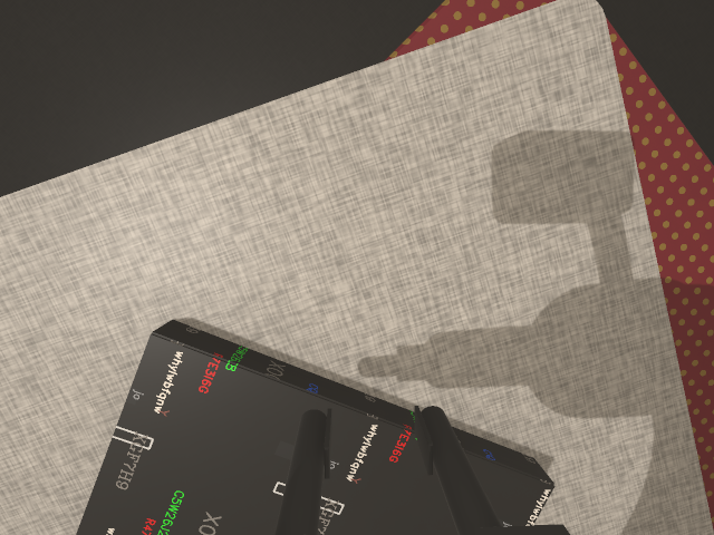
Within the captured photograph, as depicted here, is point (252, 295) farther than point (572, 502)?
No

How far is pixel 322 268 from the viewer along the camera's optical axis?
0.185 meters

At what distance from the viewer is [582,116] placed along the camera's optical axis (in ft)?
0.591

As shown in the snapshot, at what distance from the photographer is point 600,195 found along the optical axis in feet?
0.613

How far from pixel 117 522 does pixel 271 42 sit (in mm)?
825

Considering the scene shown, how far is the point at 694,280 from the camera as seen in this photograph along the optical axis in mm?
197

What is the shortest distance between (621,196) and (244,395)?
0.225 m

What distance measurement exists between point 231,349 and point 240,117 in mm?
118

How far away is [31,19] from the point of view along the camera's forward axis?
70.3 centimetres

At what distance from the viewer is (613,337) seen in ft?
0.653

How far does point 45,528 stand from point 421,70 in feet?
1.079

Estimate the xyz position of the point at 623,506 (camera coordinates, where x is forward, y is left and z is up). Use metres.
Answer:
(0.216, -0.167, -0.150)

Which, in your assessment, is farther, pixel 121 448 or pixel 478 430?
pixel 478 430

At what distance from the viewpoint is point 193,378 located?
0.552ft

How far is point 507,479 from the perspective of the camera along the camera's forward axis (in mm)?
185

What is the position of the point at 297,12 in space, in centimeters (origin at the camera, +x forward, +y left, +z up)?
(72.6, 12.6, 53.7)

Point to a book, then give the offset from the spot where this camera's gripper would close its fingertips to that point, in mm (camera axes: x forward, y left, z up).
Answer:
[239, 440], offset (29, 66, -23)

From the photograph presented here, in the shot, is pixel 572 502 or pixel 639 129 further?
pixel 572 502
